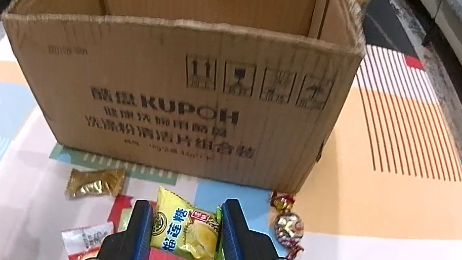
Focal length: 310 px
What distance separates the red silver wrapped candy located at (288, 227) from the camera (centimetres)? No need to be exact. 21
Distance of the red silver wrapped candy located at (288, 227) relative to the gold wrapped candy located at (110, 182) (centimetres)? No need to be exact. 15
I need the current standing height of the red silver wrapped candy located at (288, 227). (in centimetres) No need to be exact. 2
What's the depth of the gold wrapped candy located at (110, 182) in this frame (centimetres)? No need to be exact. 25
